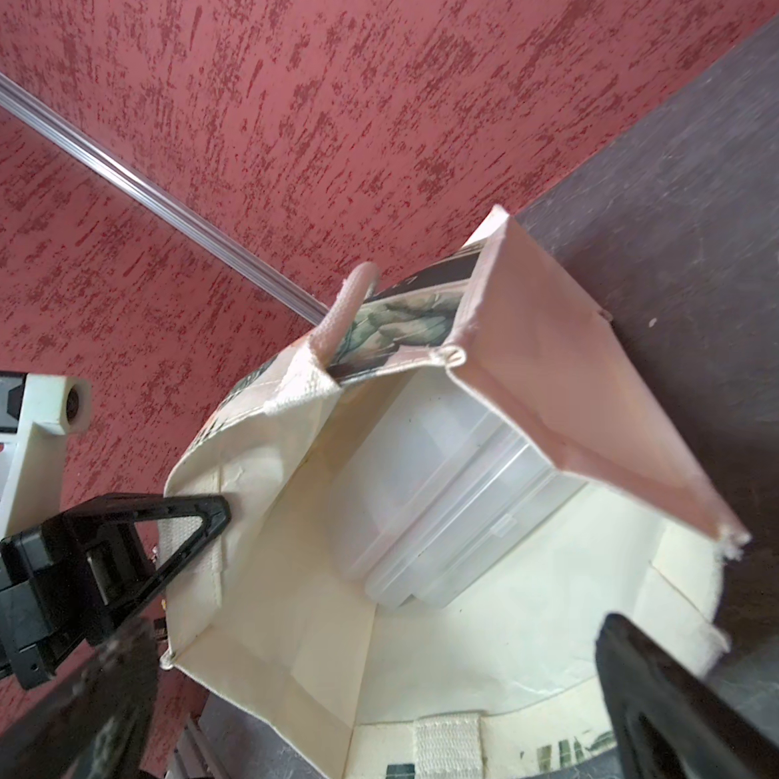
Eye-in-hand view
- the canvas bag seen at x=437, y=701 L/R of the jaws: Right.
- EE-frame vertical error the canvas bag: Down: 201 mm.
- the canvas bag along-axis distance ahead of gripper: 109 mm.
